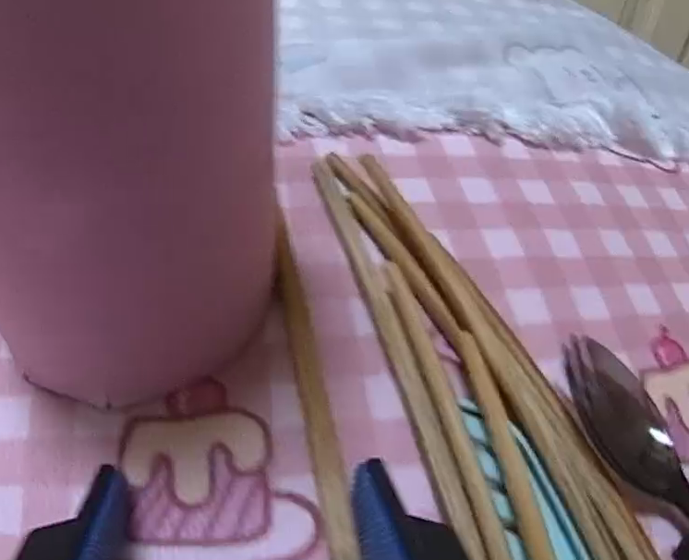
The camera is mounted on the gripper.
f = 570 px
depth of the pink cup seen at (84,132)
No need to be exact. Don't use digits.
Seven centimetres

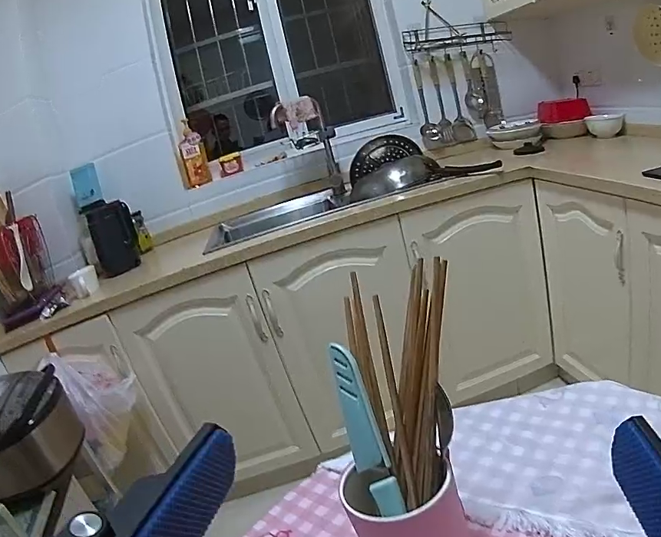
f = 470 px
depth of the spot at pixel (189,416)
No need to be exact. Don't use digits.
One hundred thirty-four centimetres

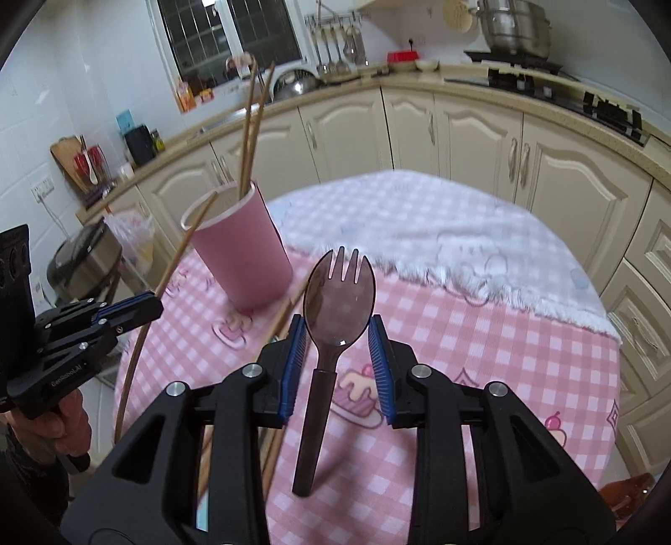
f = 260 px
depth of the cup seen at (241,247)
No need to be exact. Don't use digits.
Twenty-two centimetres

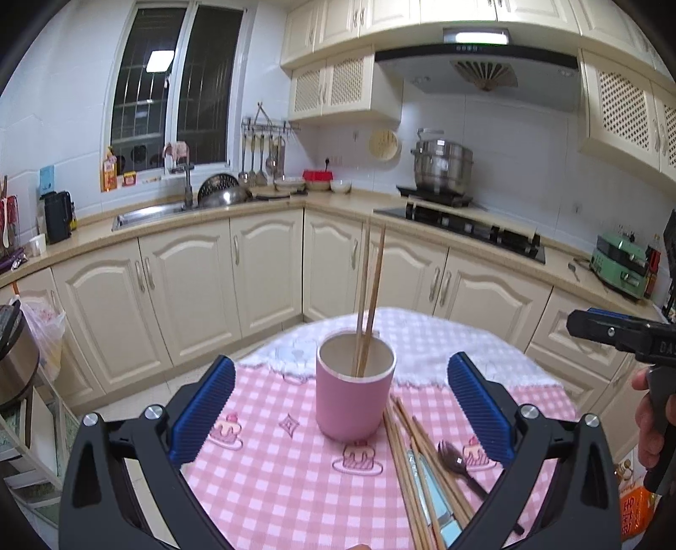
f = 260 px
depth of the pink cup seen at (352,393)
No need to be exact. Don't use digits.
Twenty-two centimetres

